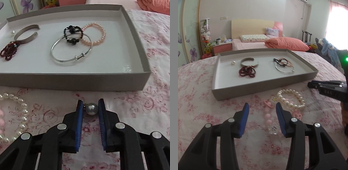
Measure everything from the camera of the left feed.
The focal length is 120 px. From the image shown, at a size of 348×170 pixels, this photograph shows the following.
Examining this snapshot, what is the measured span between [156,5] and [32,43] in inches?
39.00

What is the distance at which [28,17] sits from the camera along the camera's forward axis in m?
0.254

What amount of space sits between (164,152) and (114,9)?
27.5 cm

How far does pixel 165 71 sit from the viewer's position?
14.5cm

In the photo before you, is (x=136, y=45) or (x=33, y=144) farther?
(x=136, y=45)

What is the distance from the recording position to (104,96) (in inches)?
5.30

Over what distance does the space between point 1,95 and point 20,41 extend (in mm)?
124

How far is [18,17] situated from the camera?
25.4 cm

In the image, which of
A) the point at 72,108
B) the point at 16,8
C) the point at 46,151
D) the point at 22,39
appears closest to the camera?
the point at 46,151

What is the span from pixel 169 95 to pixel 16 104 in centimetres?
19.6

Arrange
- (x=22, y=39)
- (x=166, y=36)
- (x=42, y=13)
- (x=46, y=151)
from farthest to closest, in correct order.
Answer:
(x=42, y=13) > (x=22, y=39) > (x=166, y=36) > (x=46, y=151)

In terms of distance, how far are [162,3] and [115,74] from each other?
1038mm

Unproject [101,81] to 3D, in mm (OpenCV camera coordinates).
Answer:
(16, -3, 118)

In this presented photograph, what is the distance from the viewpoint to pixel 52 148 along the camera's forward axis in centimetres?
6.1

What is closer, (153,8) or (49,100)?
(49,100)

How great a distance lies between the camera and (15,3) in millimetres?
1040

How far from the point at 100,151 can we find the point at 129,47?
0.498 ft

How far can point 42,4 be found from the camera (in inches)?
68.79

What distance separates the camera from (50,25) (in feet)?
0.792

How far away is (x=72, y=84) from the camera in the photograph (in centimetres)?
12.6

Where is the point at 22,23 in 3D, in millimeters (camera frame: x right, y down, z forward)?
(-174, -162, 262)

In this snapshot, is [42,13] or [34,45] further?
[42,13]

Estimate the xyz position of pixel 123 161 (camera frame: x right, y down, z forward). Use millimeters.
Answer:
(20, 44, 55)
